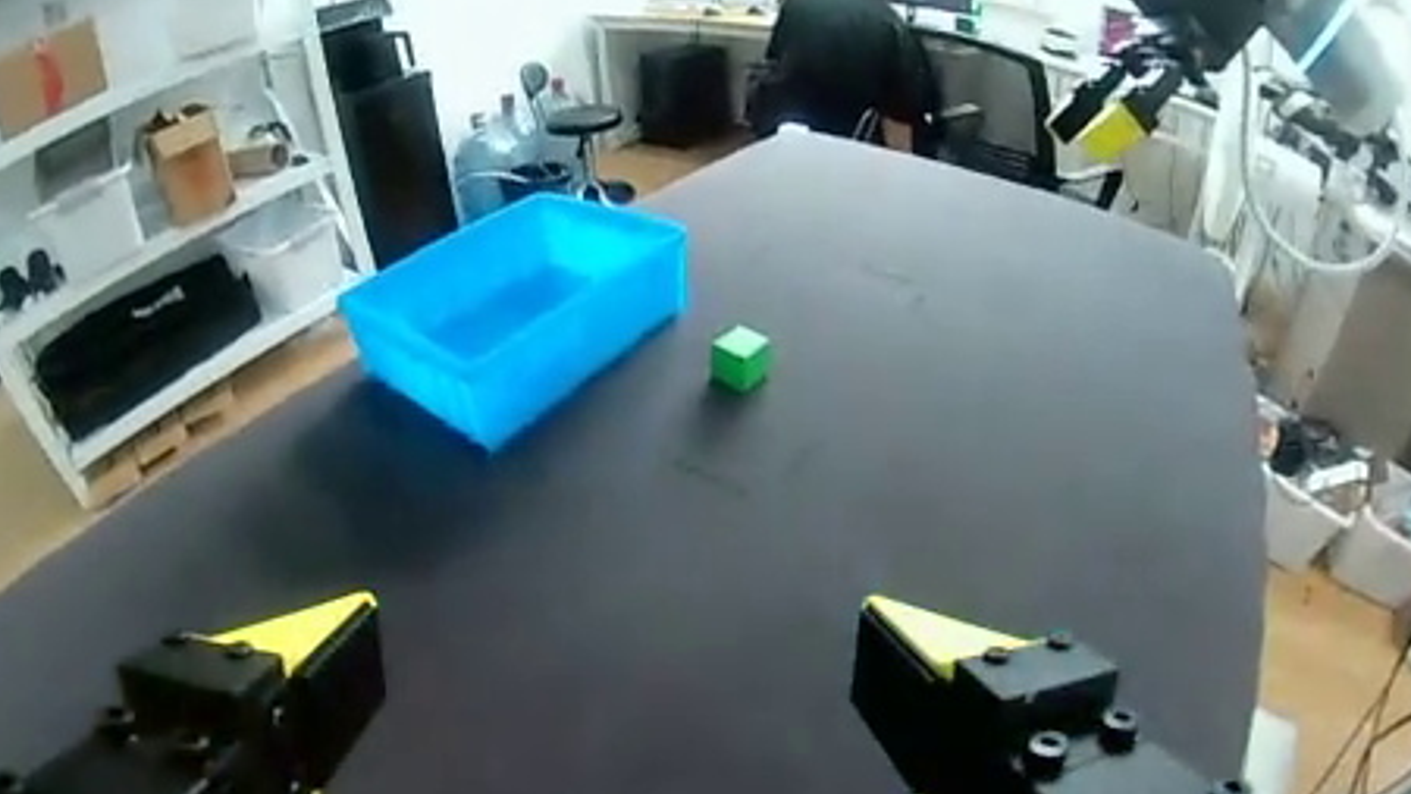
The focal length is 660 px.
the blue plastic box breadth - 24.3 centimeters.
